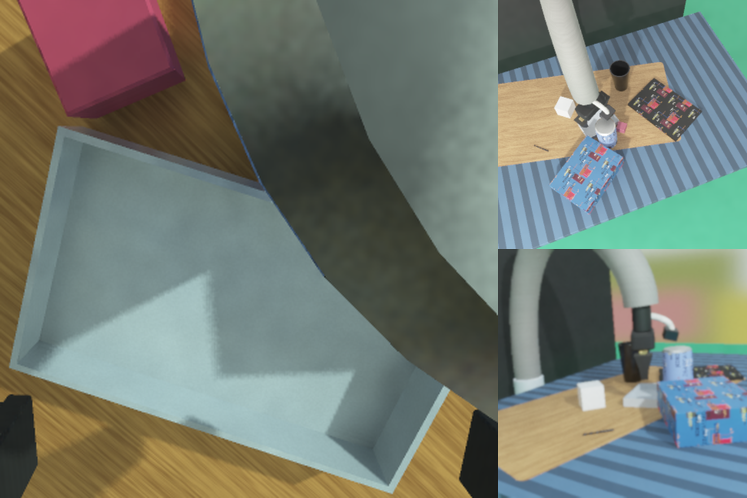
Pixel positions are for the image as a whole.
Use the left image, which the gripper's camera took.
<question>What's the left/right, up/down, in/out move that gets the jaws onto the block? Answer in inches.</question>
<answer>left: 1.3, then up: 3.1, then forward: 1.5</answer>
<question>Distance, please: fingertips to the tray. Answer in inches.</question>
<answer>2.4</answer>
